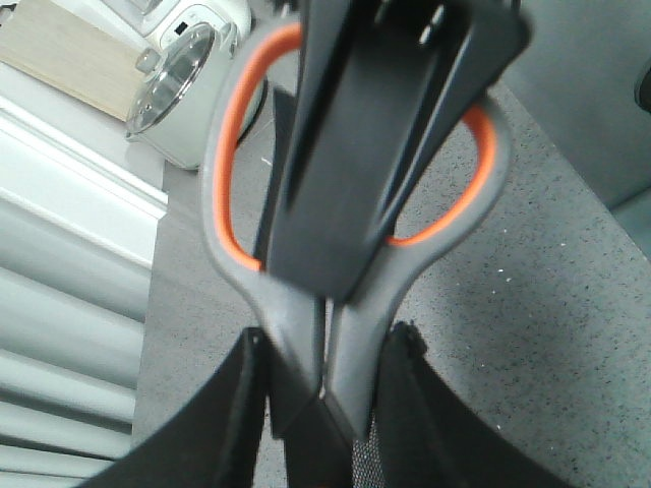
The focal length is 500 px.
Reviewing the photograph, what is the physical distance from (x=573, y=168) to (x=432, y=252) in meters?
0.378

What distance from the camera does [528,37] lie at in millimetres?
120

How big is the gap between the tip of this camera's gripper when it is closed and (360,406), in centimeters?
1.3

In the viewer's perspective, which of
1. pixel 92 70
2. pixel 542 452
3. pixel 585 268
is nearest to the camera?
pixel 542 452

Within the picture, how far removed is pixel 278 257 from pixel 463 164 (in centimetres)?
44.8

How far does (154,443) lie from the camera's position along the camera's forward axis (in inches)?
2.72

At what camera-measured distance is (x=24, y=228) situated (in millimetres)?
750

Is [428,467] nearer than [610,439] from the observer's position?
Yes

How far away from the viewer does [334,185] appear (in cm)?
11.0

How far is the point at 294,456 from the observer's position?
111 millimetres

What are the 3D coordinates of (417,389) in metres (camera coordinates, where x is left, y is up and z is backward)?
(-0.016, -0.028, -0.086)

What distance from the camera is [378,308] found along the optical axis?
11.0 centimetres

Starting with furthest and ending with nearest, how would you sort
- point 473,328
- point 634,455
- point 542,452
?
point 473,328
point 542,452
point 634,455

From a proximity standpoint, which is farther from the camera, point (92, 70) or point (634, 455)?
point (92, 70)

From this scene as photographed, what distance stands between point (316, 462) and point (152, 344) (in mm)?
710

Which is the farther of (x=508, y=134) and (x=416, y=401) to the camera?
(x=508, y=134)

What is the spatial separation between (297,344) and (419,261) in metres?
0.033

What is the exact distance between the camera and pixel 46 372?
0.650 m

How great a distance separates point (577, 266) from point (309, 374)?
1.127 ft

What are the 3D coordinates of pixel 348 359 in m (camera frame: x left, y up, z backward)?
(-0.005, -0.029, -0.109)

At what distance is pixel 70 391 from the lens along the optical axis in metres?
0.668

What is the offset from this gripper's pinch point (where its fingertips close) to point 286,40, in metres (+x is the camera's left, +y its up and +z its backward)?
(0.009, 0.078, -0.007)

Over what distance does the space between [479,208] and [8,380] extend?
686 millimetres

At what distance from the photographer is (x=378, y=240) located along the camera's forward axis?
108 millimetres

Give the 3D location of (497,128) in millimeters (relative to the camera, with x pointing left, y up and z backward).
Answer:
(-37, 21, -110)

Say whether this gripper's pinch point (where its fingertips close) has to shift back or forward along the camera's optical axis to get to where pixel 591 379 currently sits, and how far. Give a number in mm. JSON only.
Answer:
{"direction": "forward", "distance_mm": 228}

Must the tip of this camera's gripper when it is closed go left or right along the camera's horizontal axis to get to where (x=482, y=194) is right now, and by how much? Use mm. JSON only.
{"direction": "right", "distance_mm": 36}
